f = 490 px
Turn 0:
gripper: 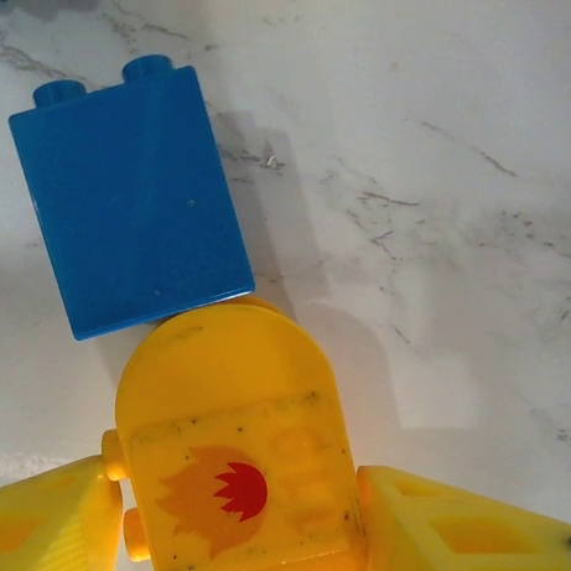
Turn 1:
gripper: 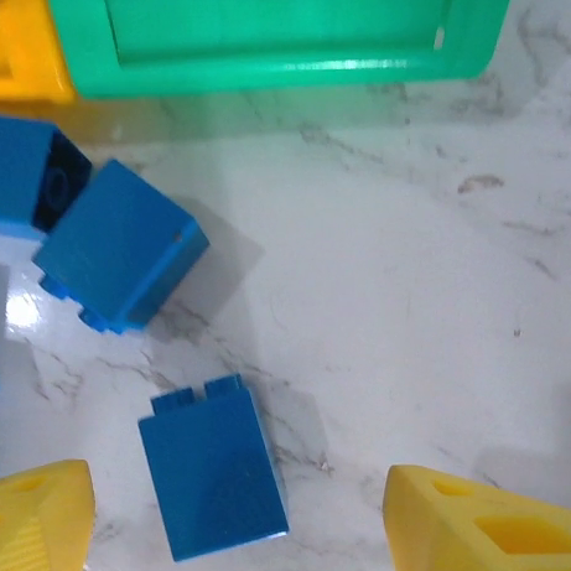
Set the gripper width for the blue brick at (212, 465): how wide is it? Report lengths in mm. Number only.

33

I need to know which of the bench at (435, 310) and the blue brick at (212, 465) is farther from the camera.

bench

